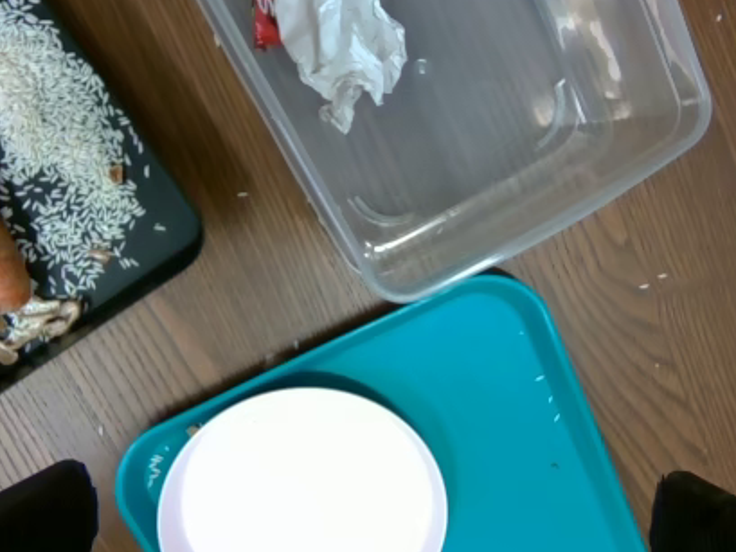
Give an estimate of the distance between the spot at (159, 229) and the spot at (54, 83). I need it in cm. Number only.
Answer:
9.6
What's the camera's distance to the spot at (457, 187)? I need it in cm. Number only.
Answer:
36.9
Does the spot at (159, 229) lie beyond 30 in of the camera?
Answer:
No.
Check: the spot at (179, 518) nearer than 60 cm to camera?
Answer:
Yes.
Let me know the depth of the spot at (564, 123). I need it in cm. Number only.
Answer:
37.1
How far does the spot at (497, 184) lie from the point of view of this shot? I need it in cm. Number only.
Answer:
37.2
